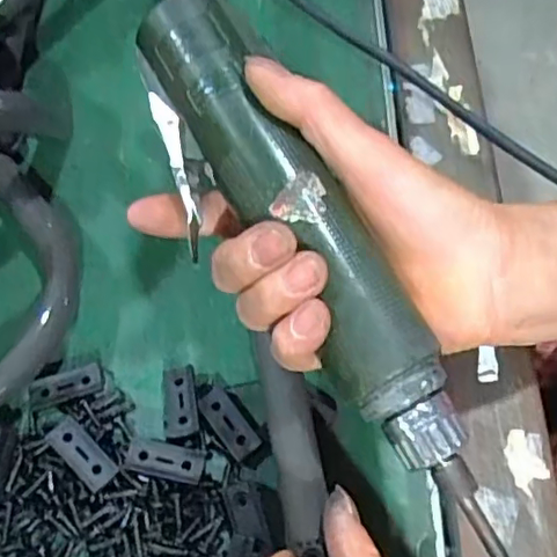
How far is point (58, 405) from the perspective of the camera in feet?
1.052

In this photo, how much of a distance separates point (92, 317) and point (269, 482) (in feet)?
0.411

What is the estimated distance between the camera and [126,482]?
0.971 feet

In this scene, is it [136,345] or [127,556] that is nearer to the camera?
[127,556]

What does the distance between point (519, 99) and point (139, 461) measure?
1422mm

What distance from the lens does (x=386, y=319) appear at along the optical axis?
0.229 meters

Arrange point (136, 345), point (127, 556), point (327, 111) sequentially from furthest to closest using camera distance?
point (136, 345)
point (127, 556)
point (327, 111)

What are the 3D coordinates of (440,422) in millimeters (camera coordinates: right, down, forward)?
(56, 49, 228)

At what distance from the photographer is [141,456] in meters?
0.294

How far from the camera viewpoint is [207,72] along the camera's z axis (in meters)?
0.256

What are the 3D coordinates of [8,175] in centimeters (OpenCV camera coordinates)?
(-14.7, -5.6, 36.3)

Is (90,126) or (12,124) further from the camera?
(90,126)

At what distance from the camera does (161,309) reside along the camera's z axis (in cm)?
34.4

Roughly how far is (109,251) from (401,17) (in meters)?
0.230

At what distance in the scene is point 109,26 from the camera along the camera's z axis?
42.5 centimetres

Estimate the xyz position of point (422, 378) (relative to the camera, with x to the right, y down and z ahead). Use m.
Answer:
(0.049, 0.034, 0.227)

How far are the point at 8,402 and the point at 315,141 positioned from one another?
195 millimetres

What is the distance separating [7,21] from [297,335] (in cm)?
27.9

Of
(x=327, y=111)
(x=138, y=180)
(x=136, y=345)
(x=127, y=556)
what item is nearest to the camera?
(x=327, y=111)

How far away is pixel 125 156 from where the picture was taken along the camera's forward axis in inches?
15.17

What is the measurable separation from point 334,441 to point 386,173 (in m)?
0.128

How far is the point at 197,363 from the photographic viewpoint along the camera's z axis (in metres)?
0.327

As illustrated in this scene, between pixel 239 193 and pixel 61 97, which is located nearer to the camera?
pixel 239 193
